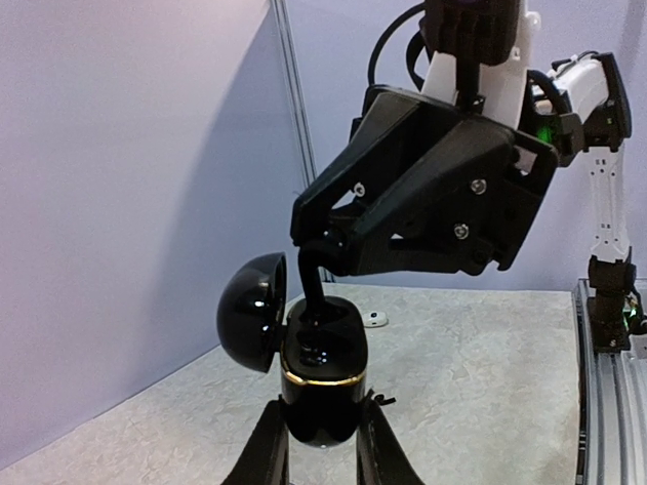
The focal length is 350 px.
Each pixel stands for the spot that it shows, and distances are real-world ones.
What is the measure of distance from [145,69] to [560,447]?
938 mm

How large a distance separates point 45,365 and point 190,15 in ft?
2.641

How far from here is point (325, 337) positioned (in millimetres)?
89

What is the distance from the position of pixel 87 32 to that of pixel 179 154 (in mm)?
334

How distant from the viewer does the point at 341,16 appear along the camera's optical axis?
832 mm

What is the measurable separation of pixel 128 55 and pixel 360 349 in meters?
0.748

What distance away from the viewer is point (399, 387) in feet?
1.651

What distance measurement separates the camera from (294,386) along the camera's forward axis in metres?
0.078

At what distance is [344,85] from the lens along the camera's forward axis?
0.900 m

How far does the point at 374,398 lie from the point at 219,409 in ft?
0.825

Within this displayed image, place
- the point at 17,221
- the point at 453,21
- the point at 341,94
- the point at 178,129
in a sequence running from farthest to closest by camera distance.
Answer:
the point at 341,94 → the point at 178,129 → the point at 17,221 → the point at 453,21

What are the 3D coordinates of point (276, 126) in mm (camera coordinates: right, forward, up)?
(-132, 935, 323)

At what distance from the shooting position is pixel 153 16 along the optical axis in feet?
1.946

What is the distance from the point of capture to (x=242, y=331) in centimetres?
8.0

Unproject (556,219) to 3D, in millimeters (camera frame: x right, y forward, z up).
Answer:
(535, 681, 49)

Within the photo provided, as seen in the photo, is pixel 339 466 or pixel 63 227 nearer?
pixel 339 466

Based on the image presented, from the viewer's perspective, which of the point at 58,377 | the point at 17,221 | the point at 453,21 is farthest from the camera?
the point at 58,377

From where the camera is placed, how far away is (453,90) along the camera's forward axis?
139mm

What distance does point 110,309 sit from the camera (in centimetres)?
56.1

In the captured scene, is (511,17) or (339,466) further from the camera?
(339,466)

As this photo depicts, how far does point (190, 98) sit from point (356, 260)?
754 mm

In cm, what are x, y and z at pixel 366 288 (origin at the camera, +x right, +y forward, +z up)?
(11.5, 92.7, -12.4)

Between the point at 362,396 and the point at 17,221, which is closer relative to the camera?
the point at 362,396
